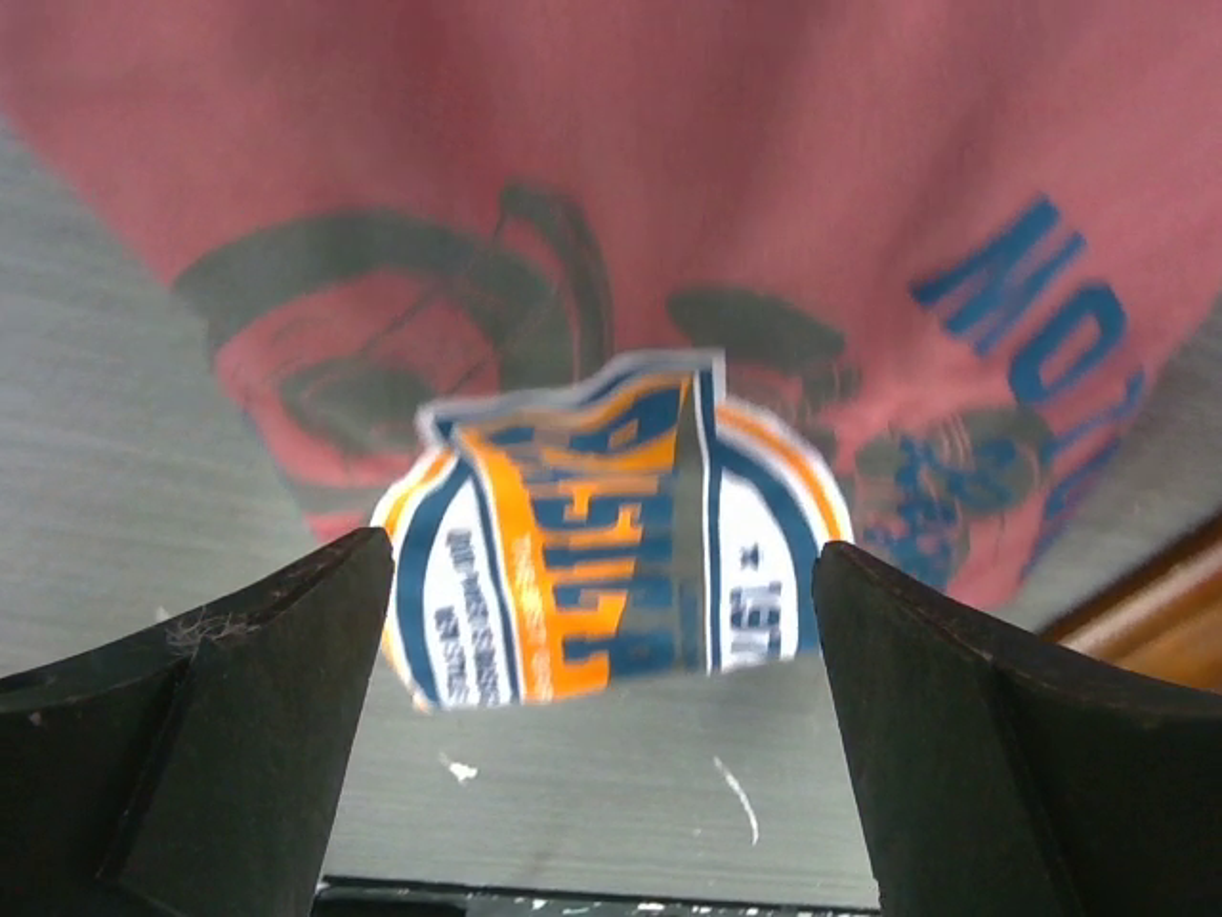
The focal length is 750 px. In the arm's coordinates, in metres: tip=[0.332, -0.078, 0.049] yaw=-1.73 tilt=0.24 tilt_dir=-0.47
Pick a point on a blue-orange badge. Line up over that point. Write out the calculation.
Blue-orange badge: pixel (575, 554)
Where the gripper would land: (594, 480)
Error right in the picture ≈ -0.004 m
Error up in the picture ≈ -0.025 m
Picture right, in the arm's axes = (cos(yaw), sin(yaw)) = (cos(-1.73), sin(-1.73)) = (-0.159, -0.987)
Picture up, in the arm's axes = (-sin(yaw), cos(yaw)) = (0.987, -0.159)
Move = error right * picture right + error up * picture up = -0.004 * (-0.159, -0.987) + (-0.025) * (0.987, -0.159) = (-0.024, 0.008) m
Goal = tip + move = (0.332, -0.078) + (-0.024, 0.008) = (0.308, -0.070) m
Length of the move = sqrt((-0.024)^2 + 0.008^2) = 0.025 m
Lined up already (within 0.02 m)? 0.025 >= 0.02, so no
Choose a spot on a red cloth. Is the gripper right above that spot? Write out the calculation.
Red cloth: pixel (802, 172)
Where the gripper would land: (594, 480)
Error right in the picture ≈ 0.031 m
Error up in the picture ≈ 0.071 m
Picture right, in the arm's axes = (cos(yaw), sin(yaw)) = (cos(-1.73), sin(-1.73)) = (-0.159, -0.987)
Picture up, in the arm's axes = (-sin(yaw), cos(yaw)) = (0.987, -0.159)
Move = error right * picture right + error up * picture up = 0.031 * (-0.159, -0.987) + 0.071 * (0.987, -0.159) = (0.065, -0.042) m
Goal = tip + move = (0.332, -0.078) + (0.065, -0.042) = (0.397, -0.120) m
Length of the move = sqrt(0.065^2 + (-0.042)^2) = 0.077 m
Lined up (within 0.02 m)? 0.077 >= 0.02, so no
